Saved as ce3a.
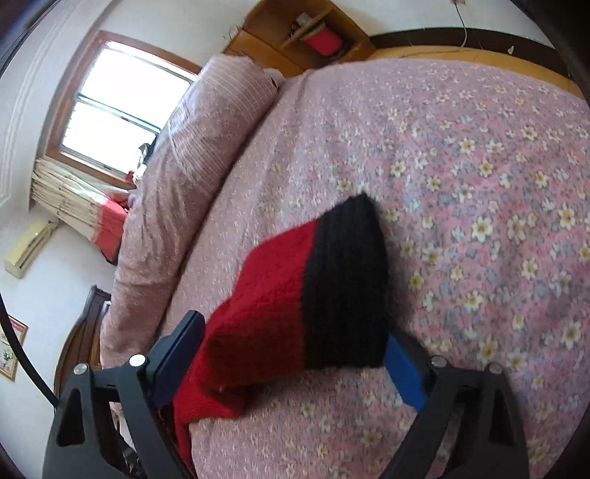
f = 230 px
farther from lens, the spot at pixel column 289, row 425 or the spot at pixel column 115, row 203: spot at pixel column 115, row 203
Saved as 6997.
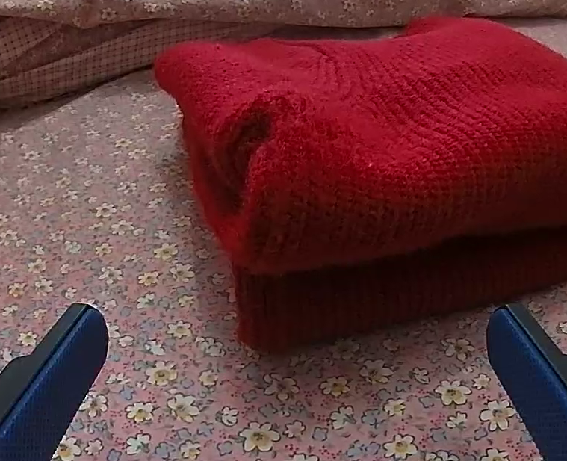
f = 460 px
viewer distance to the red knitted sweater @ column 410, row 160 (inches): 5.2
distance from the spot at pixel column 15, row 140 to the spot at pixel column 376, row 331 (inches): 11.4
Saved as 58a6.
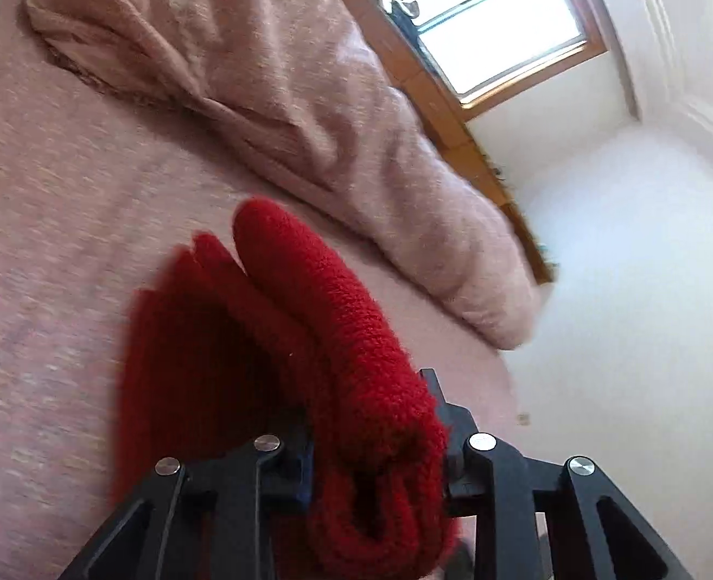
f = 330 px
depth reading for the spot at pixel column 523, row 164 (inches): 100.0
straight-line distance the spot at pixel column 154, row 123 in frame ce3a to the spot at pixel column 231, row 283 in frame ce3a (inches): 102.4
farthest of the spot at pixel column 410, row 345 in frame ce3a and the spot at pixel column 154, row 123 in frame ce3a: spot at pixel column 154, row 123 in frame ce3a
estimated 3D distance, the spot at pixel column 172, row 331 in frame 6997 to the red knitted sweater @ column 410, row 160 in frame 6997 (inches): 4.6
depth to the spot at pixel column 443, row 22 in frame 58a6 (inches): 73.1
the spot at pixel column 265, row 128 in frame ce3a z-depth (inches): 13.9
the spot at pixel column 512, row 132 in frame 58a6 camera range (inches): 93.2
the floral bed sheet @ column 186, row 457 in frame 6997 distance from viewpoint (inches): 5.5
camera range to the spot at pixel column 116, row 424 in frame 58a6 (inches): 6.0
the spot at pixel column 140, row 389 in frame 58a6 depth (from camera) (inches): 6.9
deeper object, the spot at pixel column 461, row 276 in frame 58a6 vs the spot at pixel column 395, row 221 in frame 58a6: spot at pixel column 461, row 276 in frame 58a6
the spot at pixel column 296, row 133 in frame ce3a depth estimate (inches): 9.3
